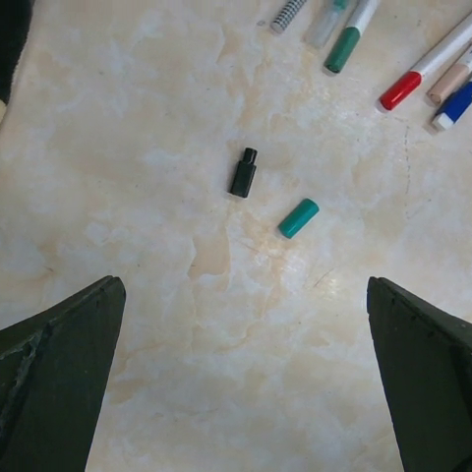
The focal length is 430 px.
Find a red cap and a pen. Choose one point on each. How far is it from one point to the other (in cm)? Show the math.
Red cap: at (409, 83), depth ~ 30.2 cm
Pen: at (470, 27), depth ~ 30.5 cm
Difference in the image plane ~ 6.3 cm
Depth difference = 30.5 - 30.2 = 0.3 cm
Total distance = sqrt(difference in the image plane**2 + depth difference**2) = sqrt(6.3**2 + 0.3**2) = 6.3 cm
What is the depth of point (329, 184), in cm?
30.9
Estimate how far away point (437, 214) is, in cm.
32.0
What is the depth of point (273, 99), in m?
0.300
